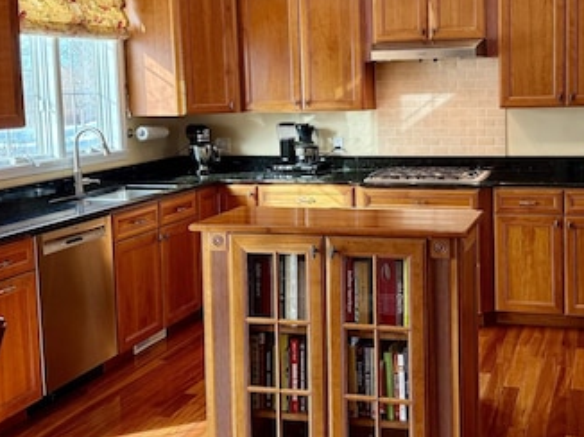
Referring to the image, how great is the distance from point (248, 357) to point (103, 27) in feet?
9.58

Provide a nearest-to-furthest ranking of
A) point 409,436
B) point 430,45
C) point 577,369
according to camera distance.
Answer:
point 409,436
point 577,369
point 430,45

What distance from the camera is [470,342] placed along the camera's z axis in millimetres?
2720

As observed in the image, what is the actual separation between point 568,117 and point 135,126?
9.50 feet

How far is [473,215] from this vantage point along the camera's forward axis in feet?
9.03

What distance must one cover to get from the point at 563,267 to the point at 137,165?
2877mm

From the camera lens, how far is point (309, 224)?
2680mm

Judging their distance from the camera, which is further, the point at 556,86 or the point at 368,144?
the point at 368,144

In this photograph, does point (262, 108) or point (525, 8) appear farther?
point (262, 108)

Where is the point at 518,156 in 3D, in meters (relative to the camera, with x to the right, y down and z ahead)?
(1.50, -0.41, 5.14)

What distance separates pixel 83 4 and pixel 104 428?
2.52 metres

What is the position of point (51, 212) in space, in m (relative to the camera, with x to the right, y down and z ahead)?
(-1.18, -0.04, 4.08)

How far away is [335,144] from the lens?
5.63 meters

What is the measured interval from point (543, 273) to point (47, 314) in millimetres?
2709

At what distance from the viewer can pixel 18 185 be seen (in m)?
4.49

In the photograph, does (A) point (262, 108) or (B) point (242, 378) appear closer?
(B) point (242, 378)

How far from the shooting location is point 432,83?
17.3ft

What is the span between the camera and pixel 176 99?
5.26 meters

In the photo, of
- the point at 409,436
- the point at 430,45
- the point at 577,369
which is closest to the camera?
the point at 409,436

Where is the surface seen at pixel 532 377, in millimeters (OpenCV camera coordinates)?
(1204, 792, 3933)

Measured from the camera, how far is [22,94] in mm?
4022

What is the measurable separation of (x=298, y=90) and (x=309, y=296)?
2874 mm

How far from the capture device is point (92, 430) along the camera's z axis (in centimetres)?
364
